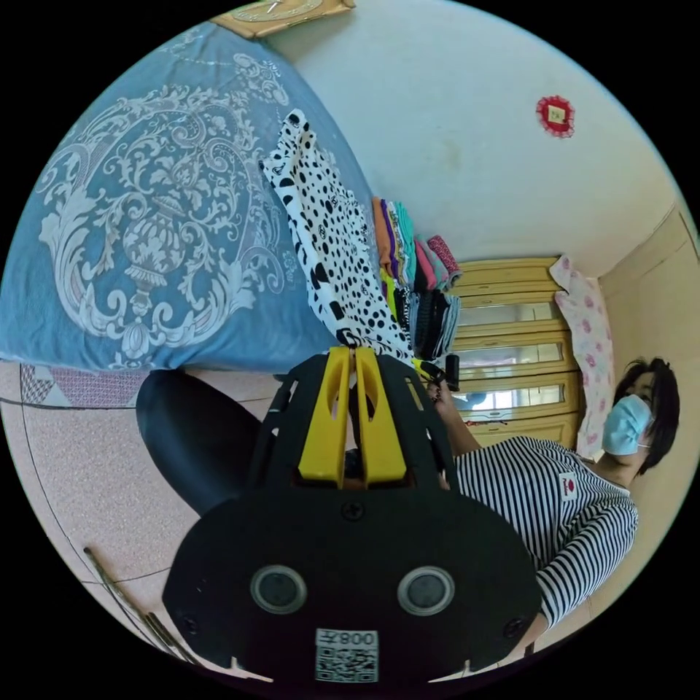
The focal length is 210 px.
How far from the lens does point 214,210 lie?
201mm

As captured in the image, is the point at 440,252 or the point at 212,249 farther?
the point at 440,252

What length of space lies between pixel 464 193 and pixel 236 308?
1.585 metres

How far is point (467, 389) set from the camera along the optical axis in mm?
1829

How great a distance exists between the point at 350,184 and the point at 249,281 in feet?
2.602

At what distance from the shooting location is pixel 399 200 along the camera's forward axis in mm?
1141

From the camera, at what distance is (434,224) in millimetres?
1375

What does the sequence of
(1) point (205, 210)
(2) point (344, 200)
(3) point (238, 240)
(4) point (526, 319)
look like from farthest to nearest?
(4) point (526, 319) → (2) point (344, 200) → (3) point (238, 240) → (1) point (205, 210)

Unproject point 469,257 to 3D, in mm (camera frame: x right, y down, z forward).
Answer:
(1230, -1054, 1814)

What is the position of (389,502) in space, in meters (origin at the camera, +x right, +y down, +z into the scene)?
(0.010, 0.041, 0.049)

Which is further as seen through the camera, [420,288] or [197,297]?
[420,288]

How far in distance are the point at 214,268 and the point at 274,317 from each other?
122mm

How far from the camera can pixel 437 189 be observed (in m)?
1.015

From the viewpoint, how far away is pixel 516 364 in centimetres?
163.1

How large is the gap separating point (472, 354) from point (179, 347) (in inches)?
84.24

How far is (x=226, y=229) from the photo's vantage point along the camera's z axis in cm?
22.5

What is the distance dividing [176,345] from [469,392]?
7.116 feet

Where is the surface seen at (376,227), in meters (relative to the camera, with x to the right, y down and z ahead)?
(0.131, -0.724, 1.008)

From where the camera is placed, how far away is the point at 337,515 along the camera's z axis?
0.150 ft

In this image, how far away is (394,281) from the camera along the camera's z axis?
104.1cm

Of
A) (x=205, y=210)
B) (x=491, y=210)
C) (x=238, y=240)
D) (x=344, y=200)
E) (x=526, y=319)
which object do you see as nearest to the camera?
(x=205, y=210)

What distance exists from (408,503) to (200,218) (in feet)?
1.111
